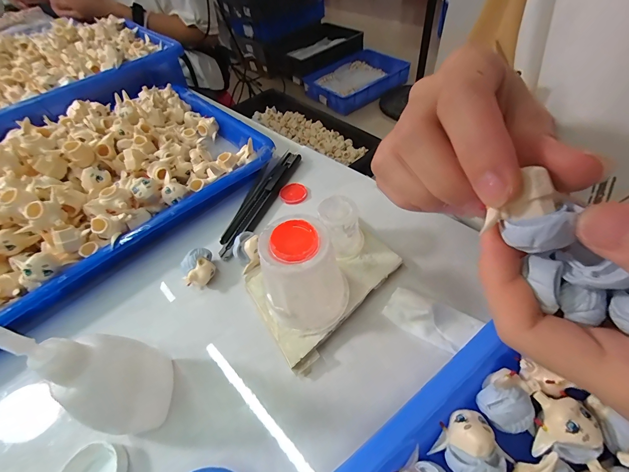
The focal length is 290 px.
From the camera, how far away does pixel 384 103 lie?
70.80 inches

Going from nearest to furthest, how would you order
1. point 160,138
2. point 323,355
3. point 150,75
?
point 323,355 → point 160,138 → point 150,75

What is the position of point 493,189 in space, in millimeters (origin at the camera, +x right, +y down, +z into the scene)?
(62, -16, 101)

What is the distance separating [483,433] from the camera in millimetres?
133

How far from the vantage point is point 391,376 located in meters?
0.173

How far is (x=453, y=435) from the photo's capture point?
0.455 ft

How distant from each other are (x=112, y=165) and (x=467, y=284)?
31.9cm

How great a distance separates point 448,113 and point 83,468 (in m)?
0.249

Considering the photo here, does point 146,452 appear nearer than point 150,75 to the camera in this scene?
Yes

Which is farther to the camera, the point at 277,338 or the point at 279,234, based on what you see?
the point at 277,338

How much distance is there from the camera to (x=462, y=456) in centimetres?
13.3

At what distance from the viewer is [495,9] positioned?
10.56 inches

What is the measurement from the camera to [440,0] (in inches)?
51.45

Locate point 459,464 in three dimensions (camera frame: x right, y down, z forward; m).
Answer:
(0.065, 0.102, 0.131)

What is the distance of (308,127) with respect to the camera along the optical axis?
2.617 feet

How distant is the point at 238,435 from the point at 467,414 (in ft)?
0.399

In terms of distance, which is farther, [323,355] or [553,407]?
[323,355]

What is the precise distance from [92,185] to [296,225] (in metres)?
0.196

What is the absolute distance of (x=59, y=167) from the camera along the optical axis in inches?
9.71

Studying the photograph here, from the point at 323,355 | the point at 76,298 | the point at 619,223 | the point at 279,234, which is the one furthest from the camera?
the point at 76,298

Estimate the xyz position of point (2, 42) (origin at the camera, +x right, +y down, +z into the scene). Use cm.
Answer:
(-43.9, -27.2, 41.0)

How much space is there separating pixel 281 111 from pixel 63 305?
2.614 ft

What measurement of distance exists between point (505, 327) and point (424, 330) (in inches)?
3.33
